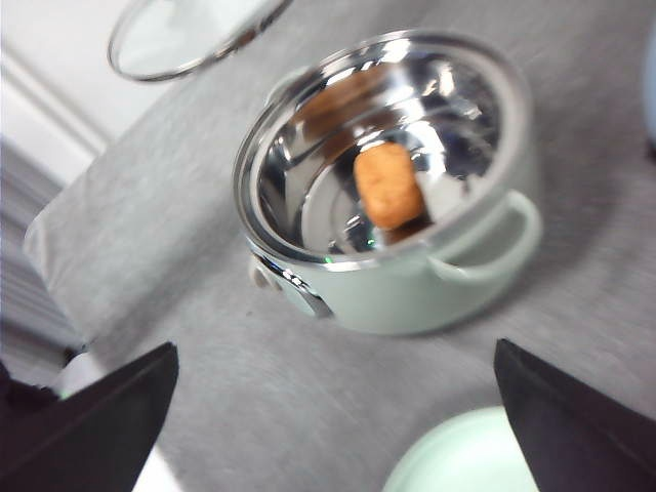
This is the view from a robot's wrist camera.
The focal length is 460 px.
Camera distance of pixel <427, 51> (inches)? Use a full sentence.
Pixel <427, 51> has a depth from the camera of 15.1 in.

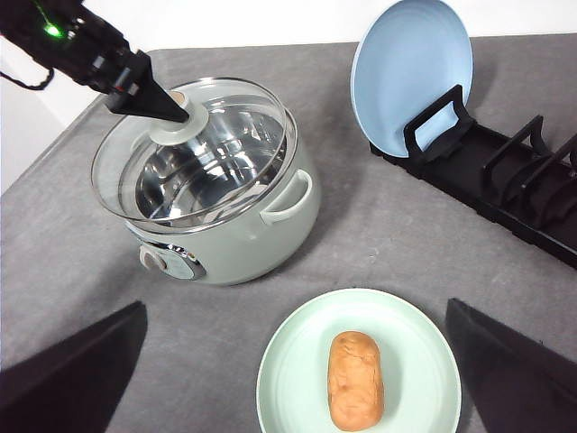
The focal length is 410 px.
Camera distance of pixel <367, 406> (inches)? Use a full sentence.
Pixel <367, 406> has a depth from the camera of 14.2 in.

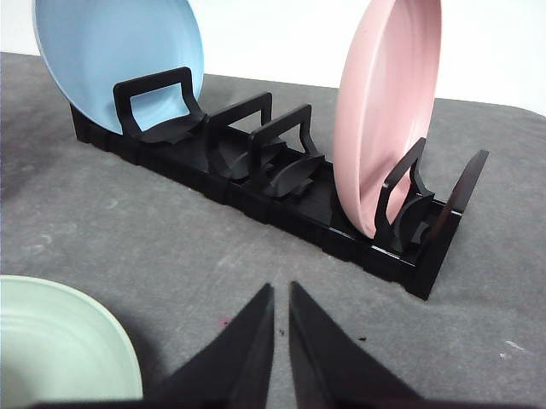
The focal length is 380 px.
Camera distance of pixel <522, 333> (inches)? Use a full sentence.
Pixel <522, 333> has a depth from the camera of 10.5 in.

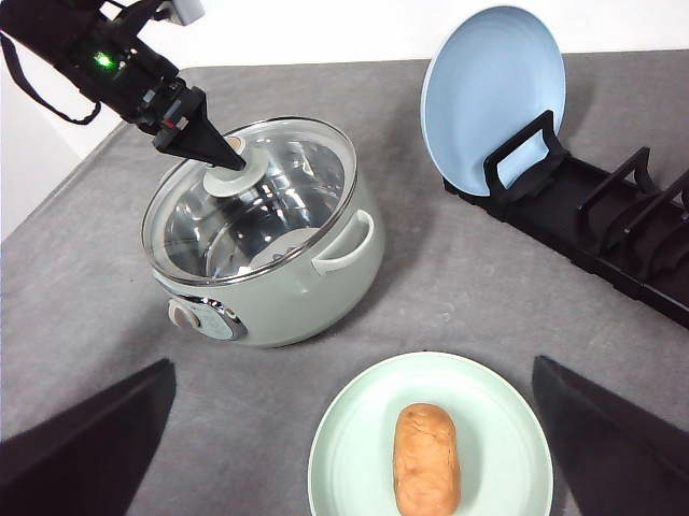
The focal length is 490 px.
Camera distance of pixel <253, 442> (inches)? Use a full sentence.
Pixel <253, 442> has a depth from the camera of 18.9 in.

